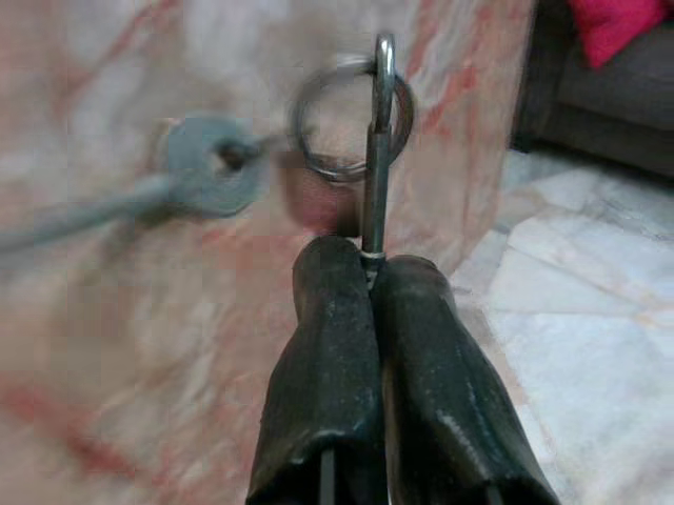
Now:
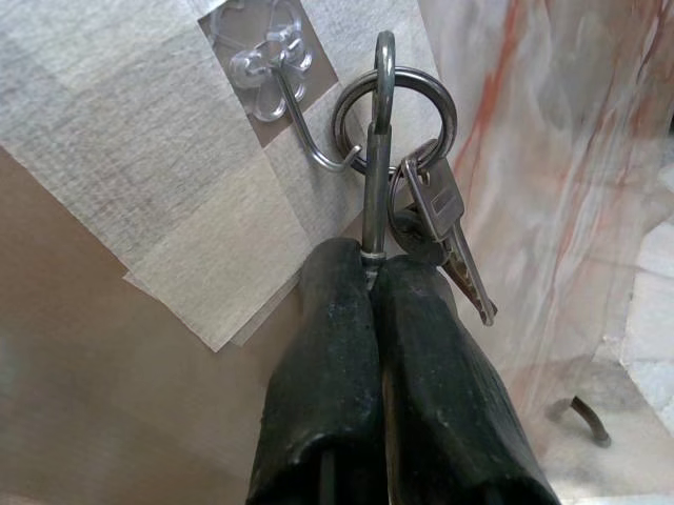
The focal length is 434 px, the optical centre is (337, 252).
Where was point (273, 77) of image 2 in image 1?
out of view
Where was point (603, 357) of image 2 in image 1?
[469, 304]
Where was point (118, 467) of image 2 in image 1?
out of view
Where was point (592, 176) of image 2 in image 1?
[442, 14]
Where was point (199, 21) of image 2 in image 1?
out of view
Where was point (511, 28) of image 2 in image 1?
out of view
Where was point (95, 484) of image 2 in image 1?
out of view
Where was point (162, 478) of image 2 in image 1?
out of view
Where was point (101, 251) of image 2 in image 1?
out of view
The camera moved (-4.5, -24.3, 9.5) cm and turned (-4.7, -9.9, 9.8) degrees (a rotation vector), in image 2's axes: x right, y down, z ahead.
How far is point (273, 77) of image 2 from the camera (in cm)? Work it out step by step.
Match in image 1: out of view, so can't triangulate
Depth ≈ 8.3 cm
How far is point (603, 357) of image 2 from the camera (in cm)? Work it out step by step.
Match in image 1: (469, 304)
Lens distortion: small
Corrected for the turn = (469, 304) rotated by (4.7, 9.9, -9.8) degrees = (560, 239)
Shift in y = 239 - 357 = -118 px
Pixels from centre = 239 - 252 = -13 px
Depth = (focal length · move down - pixels from centre · move ahead) / shift = (434 · (-24.3) - (-13) · 9.5) / (-118) = (-10546.2 - (-123.5)) / (-118) = -10422.7 / (-118) = 88.3 cm
